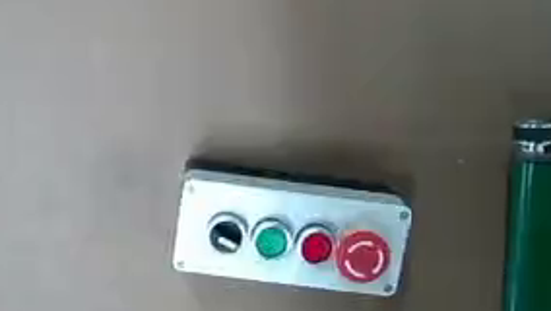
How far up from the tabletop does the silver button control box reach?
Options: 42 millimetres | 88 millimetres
88 millimetres
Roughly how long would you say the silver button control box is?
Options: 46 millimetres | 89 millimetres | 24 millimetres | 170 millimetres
170 millimetres
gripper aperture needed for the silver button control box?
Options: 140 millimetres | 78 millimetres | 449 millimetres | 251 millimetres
78 millimetres
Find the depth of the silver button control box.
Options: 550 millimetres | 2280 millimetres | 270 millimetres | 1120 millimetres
550 millimetres
